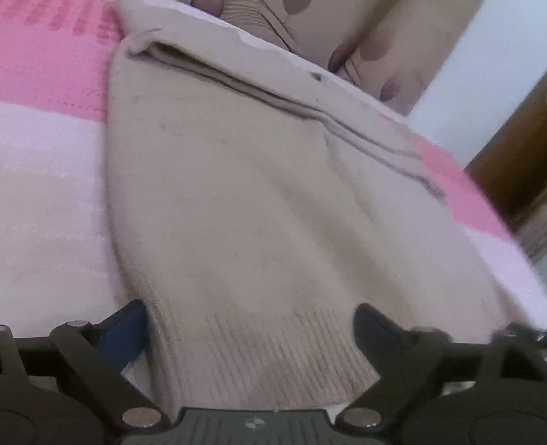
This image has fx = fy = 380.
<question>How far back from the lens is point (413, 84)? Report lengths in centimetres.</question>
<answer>About 78.8 cm</answer>
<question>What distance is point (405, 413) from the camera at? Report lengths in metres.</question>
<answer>About 0.065 m</answer>
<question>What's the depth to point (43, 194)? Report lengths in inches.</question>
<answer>About 6.4 in</answer>
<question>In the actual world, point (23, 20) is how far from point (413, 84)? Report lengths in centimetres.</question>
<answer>About 77.6 cm</answer>
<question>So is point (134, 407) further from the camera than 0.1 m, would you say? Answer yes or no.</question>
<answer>No</answer>
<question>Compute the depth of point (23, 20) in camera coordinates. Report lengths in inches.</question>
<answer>About 10.3 in</answer>
